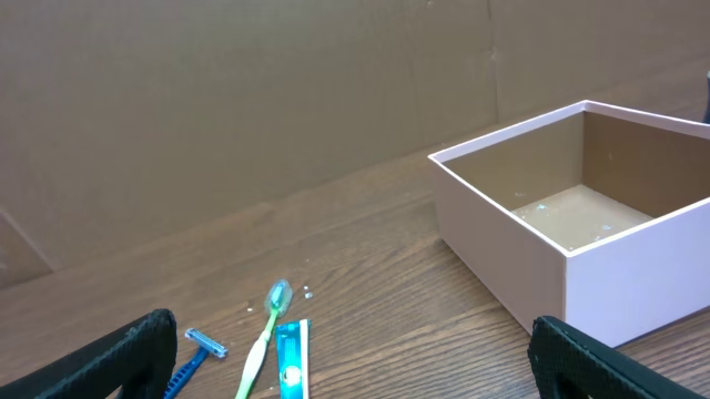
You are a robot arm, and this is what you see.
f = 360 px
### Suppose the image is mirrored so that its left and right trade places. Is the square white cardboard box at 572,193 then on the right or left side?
left

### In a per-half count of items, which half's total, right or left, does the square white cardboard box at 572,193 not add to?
left

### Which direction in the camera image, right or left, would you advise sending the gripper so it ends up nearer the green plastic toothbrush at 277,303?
left

